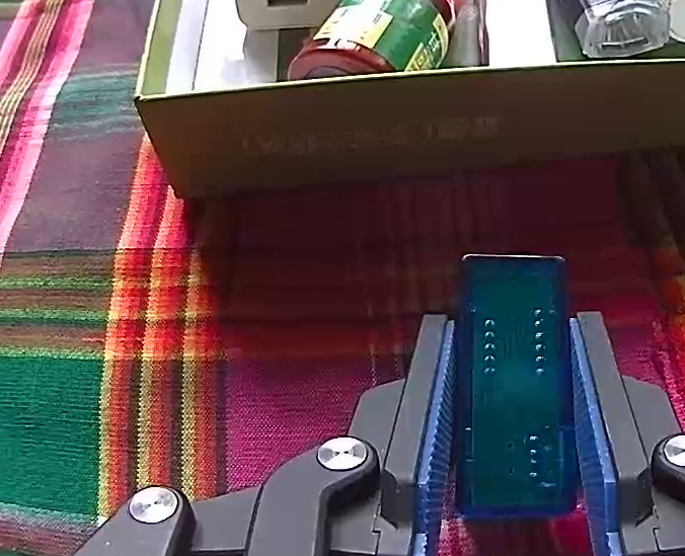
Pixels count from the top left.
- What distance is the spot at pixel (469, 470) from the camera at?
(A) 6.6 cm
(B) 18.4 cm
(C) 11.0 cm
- C
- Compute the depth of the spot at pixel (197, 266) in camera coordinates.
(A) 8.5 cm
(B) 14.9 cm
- B
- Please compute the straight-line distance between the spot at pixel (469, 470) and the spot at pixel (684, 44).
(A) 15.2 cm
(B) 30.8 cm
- A
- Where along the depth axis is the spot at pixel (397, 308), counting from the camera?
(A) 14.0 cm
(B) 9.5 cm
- A
